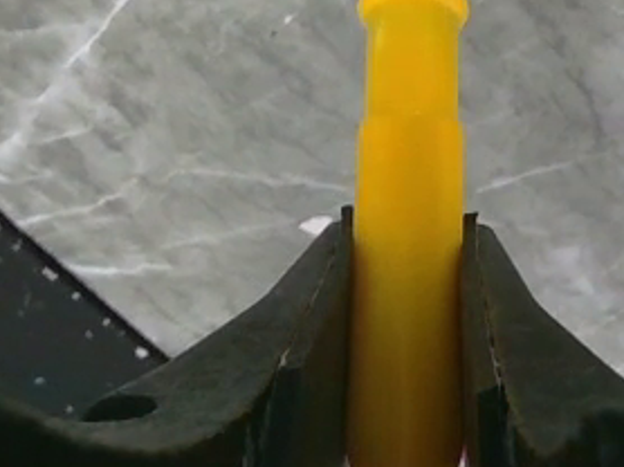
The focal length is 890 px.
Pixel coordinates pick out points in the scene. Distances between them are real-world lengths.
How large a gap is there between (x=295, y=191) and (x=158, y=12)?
0.219ft

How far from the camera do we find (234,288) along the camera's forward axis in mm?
292

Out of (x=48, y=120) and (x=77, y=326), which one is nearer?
(x=48, y=120)

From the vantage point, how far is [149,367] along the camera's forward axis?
313 mm

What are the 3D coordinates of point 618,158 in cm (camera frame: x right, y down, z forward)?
(9.2, -2.2, 25.7)

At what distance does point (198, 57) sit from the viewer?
24.4 cm

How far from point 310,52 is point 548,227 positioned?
0.312ft

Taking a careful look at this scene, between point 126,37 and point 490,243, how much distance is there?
14.4 cm

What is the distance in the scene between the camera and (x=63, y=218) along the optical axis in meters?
0.278

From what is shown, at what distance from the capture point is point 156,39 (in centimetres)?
24.1

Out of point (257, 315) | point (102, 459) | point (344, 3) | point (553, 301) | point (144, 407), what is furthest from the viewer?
point (553, 301)

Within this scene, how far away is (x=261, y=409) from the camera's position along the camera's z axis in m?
0.078

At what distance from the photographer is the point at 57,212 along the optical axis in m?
0.277

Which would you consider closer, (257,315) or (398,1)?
(257,315)

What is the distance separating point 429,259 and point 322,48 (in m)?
0.129

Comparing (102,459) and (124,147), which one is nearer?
(102,459)

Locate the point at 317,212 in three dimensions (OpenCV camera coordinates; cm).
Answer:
(0.2, -0.7, 27.4)

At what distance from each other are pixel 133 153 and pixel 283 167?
0.043m

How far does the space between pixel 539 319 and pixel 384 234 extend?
0.032 m

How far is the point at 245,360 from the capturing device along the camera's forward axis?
0.092 m

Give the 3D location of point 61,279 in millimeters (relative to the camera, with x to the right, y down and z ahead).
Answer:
(-77, 13, 291)

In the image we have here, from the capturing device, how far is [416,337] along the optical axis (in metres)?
0.096

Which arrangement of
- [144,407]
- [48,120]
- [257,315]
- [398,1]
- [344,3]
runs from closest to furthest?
[144,407]
[257,315]
[398,1]
[344,3]
[48,120]
